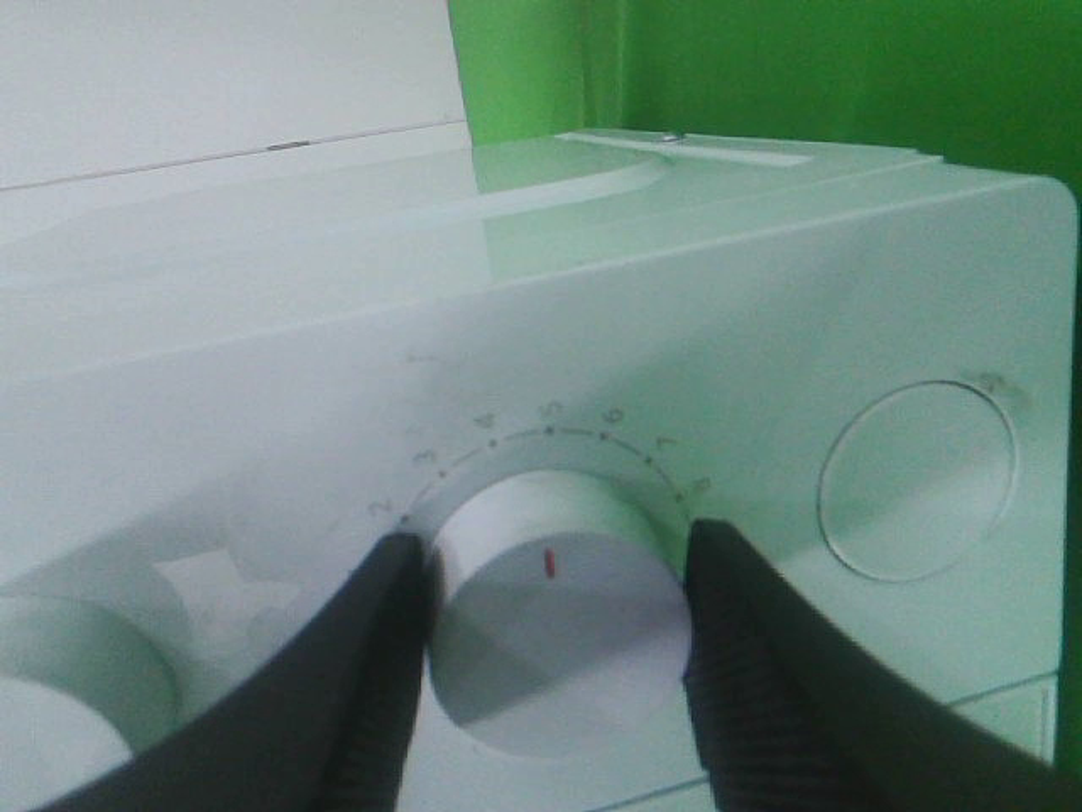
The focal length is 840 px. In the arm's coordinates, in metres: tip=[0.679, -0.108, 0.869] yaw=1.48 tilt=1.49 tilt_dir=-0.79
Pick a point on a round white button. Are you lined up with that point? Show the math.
Round white button: at (918, 477)
Spot straight below the gripper: (542, 594)
Offset right in the image ≈ -0.011 m, after correcting for the viewing angle (in raw pixels, the point is right of the landing spot)
Offset up in the image ≈ -0.007 m, after correcting for the viewing angle (in raw pixels, the point is above the landing spot)
Image right, in the arm's axes = (cos(yaw), sin(yaw)) = (cos(1.48), sin(1.48)) = (0.091, 0.996)
Image up, in the arm's axes = (-sin(yaw), cos(yaw)) = (-0.996, 0.091)
Move = offset right · image right + offset up · image up = -0.011 · (0.091, 0.996) + (-0.007) · (-0.996, 0.091) = (0.006, -0.012) m
Target = tip + move = (0.679, -0.108) + (0.006, -0.012) = (0.685, -0.120) m
Distance to move = √(0.006² + (-0.012)²) = 0.013 m
Lined up (within 0.02 m)? 0.013 < 0.02, so yes
